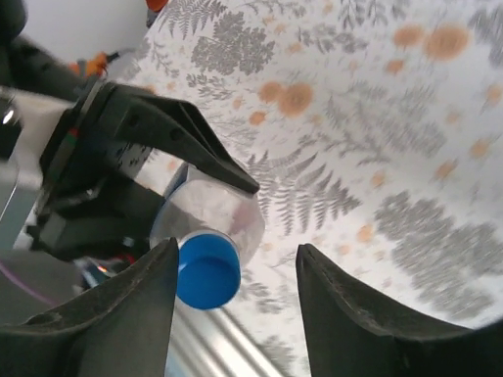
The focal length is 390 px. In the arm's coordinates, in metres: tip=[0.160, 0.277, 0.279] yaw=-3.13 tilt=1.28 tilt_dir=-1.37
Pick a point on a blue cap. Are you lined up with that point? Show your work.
Blue cap: at (209, 271)
Where the gripper would land if it went straight down: (388, 304)
Error right in the picture ≈ -0.018 m
Error up in the picture ≈ -0.006 m (measured parallel to the ground, though from here the point appears above the landing spot)
Picture right, in the arm's axes = (cos(yaw), sin(yaw)) = (cos(-3.13), sin(-3.13)) = (-1.000, -0.012)
Picture up, in the arm's axes = (-sin(yaw), cos(yaw)) = (0.012, -1.000)
Move = error right × picture right + error up × picture up = -0.018 × (-1.000, -0.012) + (-0.006) × (0.012, -1.000) = (0.018, 0.006) m
New position = tip + move = (0.160, 0.277) + (0.018, 0.006) = (0.178, 0.283) m
Length of the move = √(0.018² + 0.006²) = 0.019 m
Lined up (within 0.02 m)? 0.019 < 0.02, so yes
